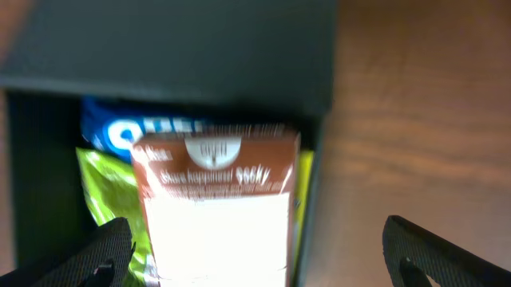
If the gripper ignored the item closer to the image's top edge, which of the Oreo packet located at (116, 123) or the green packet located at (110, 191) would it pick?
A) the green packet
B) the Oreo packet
A) the green packet
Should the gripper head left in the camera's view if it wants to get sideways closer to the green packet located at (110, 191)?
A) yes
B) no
A) yes
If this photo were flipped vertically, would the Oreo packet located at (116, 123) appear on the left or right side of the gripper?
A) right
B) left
B) left
